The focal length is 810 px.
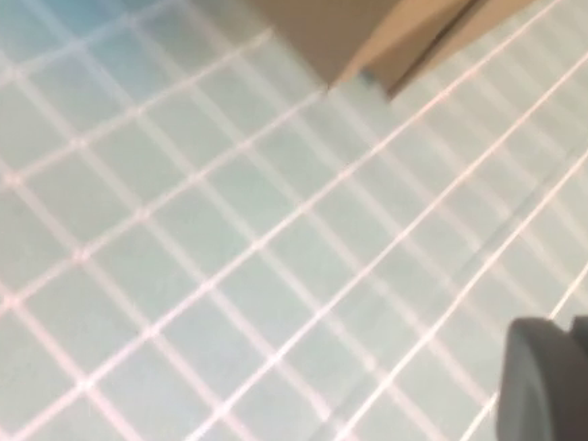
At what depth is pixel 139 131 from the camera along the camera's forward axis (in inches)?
16.33

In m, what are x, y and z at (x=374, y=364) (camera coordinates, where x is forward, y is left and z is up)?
(0.410, -0.040, -0.072)

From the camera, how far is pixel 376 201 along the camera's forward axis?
0.466 m

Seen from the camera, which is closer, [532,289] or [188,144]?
[188,144]

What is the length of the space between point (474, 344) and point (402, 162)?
0.379 feet

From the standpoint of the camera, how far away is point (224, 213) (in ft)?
1.358

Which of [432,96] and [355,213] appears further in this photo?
[432,96]

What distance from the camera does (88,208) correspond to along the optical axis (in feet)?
1.248

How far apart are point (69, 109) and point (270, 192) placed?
11.2 cm

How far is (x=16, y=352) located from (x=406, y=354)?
195 millimetres

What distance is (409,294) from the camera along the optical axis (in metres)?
0.443

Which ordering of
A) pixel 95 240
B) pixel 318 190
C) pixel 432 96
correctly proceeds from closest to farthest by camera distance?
pixel 95 240 < pixel 318 190 < pixel 432 96

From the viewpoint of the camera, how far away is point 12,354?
1.088 feet

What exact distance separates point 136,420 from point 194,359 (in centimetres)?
4.0

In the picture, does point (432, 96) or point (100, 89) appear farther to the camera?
point (432, 96)

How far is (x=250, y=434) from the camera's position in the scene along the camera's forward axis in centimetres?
36.2

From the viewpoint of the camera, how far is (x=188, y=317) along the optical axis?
37.6 cm

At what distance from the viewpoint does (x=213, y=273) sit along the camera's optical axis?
394 mm

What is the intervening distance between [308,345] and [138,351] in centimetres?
8.6

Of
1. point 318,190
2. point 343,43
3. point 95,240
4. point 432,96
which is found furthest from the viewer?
point 432,96

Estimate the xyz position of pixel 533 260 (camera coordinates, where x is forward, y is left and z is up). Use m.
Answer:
(0.500, -0.143, -0.024)

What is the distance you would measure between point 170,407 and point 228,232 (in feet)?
0.319

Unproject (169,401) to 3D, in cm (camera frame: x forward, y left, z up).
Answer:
(35.2, 5.4, -7.9)
